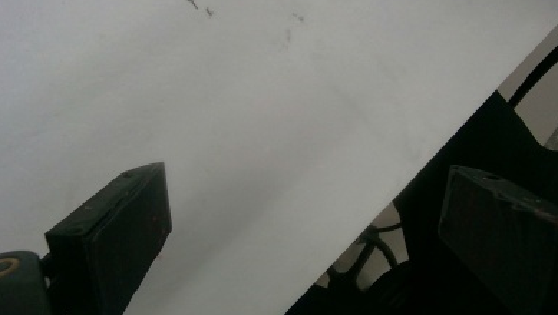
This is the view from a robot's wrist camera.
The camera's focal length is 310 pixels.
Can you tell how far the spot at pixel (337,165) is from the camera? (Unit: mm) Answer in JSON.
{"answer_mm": 200}
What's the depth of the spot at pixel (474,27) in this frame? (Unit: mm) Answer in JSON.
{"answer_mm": 248}
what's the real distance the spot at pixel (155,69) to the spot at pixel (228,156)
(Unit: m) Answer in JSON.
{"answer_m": 0.060}
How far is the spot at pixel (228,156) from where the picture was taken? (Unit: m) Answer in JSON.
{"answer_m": 0.174}
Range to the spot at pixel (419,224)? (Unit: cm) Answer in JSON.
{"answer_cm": 50.0}
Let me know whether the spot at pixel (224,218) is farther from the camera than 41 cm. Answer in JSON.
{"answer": false}
